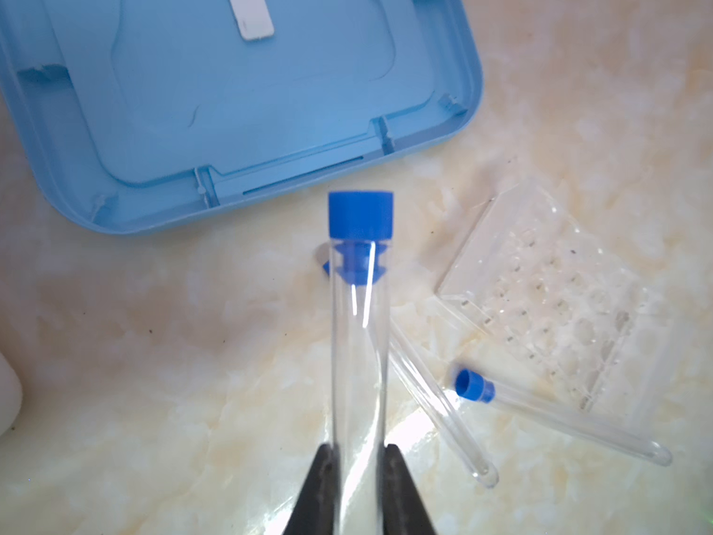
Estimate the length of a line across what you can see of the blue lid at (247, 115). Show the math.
True size ≈ 24.1 cm
Opposite edges: (11, 115), (473, 115)
Size in the image = 473 − 11 = 462 px
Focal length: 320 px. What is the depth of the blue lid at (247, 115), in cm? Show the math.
Depth = focal length × true size / size in the image = 320 × 24.1 / 462 = 16.7 cm
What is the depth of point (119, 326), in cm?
16.6
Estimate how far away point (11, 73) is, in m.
0.153
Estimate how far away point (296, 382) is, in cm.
18.0
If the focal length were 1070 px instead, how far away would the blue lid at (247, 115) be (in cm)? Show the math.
Depth = focal length × true size / size in the image = 1070 × 24.1 / 462 = 55.8 cm
